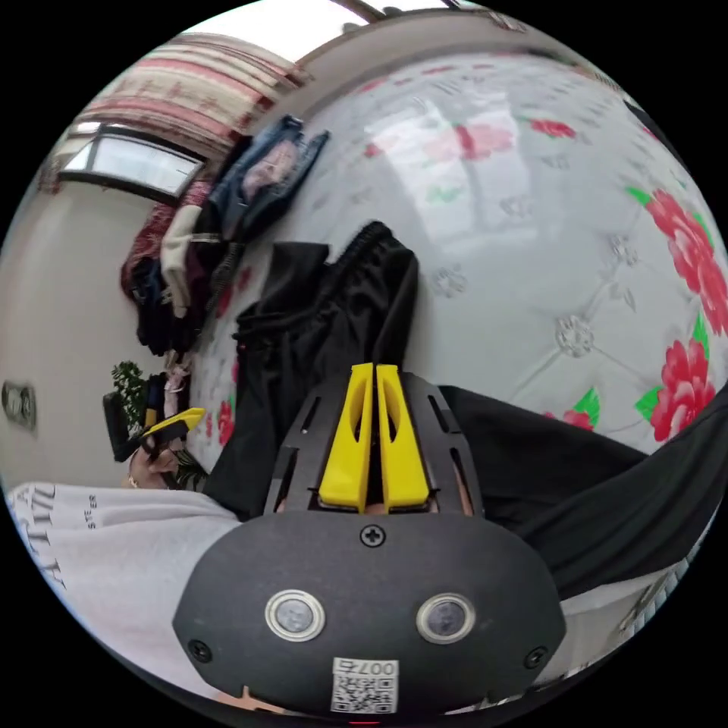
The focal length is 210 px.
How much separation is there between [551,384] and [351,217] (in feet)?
1.166

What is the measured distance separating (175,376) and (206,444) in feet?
1.448

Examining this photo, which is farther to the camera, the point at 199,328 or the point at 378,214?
the point at 199,328

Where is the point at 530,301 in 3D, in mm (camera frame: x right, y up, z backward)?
(149, 62, -149)

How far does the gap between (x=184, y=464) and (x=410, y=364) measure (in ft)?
5.907

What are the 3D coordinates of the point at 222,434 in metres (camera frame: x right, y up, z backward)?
(-0.372, -0.169, -0.481)

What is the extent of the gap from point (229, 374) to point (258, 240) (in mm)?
409

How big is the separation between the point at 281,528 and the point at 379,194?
39.4 centimetres

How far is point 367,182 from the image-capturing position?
0.292 meters

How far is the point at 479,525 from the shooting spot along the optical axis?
1.72 inches

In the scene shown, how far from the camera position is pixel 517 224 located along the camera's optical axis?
0.155 meters

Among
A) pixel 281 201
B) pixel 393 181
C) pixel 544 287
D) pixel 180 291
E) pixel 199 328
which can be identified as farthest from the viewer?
pixel 199 328

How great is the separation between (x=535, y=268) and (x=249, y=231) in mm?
712

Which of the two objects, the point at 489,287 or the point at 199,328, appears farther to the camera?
the point at 199,328

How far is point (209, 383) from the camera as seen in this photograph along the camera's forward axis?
60.5 cm

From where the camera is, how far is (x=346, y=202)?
314 millimetres

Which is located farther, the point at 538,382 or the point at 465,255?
the point at 465,255

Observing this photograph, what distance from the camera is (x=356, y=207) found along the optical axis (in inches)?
11.66

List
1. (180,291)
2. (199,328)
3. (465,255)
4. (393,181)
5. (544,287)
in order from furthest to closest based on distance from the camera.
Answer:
1. (199,328)
2. (180,291)
3. (393,181)
4. (465,255)
5. (544,287)

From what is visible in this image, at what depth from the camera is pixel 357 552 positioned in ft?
0.134

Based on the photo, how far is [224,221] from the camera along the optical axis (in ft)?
1.275

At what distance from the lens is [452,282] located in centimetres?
19.4

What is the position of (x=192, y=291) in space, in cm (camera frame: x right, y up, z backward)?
(-62.5, 29.0, -60.4)
